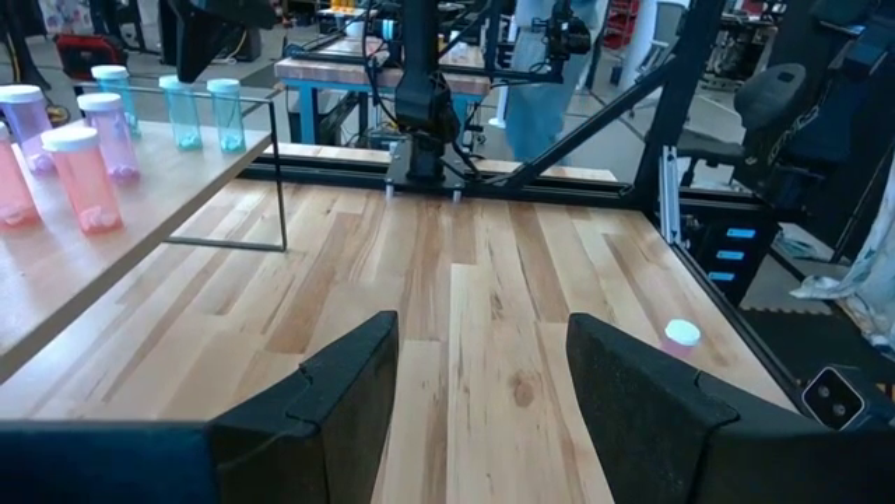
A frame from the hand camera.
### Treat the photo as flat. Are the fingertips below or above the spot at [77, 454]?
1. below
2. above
2

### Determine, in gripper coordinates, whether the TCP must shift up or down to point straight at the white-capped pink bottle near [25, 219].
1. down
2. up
1

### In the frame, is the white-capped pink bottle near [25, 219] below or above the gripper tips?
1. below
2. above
2

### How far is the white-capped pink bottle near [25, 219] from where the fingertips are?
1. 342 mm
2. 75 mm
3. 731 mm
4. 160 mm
1

